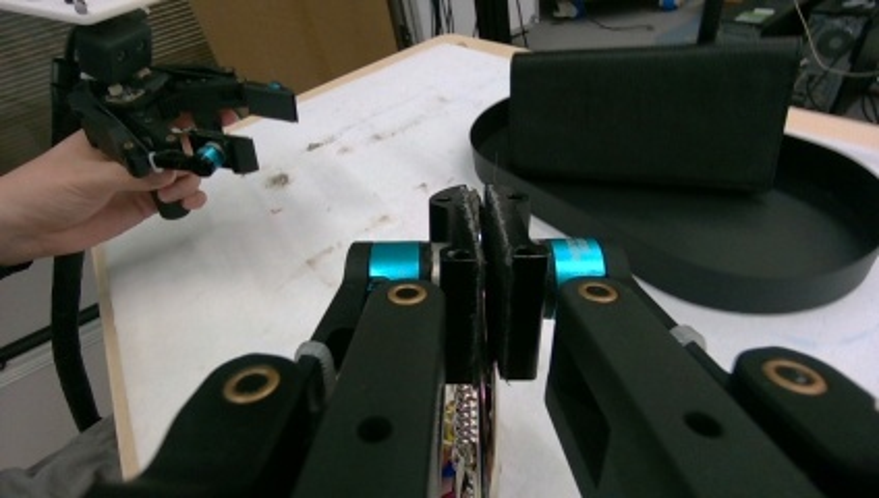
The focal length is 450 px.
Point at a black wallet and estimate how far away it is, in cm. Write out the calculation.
Location: (664, 115)
Endpoints: (655, 46), (655, 183)
Size in pixels = 183 − 46 = 137 px
Real size ≈ 9.4 cm
Depth = focal length × real size ÷ size in pixels = 450 × 9.4 ÷ 137 = 30.9 cm
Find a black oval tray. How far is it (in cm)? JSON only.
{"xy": [751, 254], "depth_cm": 27.3}
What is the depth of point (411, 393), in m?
0.056
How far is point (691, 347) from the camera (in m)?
0.070
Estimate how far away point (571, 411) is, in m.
0.077
